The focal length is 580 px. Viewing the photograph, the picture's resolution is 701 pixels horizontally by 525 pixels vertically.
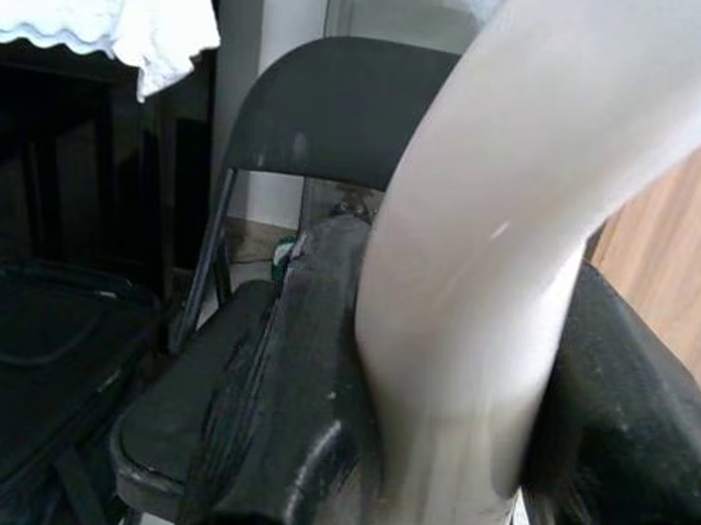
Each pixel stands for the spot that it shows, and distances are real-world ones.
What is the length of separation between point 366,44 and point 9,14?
0.49m

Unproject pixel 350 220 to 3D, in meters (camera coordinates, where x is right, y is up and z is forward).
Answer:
(0.000, 0.007, 0.086)

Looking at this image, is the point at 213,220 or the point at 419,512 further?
the point at 213,220

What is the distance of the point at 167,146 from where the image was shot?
0.93 m

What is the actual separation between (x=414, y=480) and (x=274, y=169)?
2.181 ft

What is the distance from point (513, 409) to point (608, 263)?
3.312 ft

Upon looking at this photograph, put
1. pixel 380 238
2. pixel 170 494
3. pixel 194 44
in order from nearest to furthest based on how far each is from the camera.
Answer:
pixel 380 238 < pixel 170 494 < pixel 194 44

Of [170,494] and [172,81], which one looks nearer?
[170,494]

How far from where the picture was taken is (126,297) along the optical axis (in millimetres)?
980

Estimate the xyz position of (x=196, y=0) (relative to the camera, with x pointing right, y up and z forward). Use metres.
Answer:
(-0.243, 0.412, 0.868)

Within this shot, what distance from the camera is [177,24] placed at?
785mm

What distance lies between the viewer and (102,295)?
38.26 inches

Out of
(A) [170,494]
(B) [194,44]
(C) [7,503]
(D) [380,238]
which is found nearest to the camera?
(D) [380,238]

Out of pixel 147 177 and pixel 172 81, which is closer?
pixel 172 81

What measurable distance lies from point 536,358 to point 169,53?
2.657 feet

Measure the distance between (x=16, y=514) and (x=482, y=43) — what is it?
828mm

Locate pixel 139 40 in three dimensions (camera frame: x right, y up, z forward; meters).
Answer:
(-0.279, 0.294, 0.730)

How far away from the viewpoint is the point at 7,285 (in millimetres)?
954

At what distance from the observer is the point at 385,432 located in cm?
6.5

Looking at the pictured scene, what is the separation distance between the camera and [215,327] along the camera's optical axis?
0.72 m

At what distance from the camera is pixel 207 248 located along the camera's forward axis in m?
0.72

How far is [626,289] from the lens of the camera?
1001 mm

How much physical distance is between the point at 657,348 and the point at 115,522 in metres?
0.99
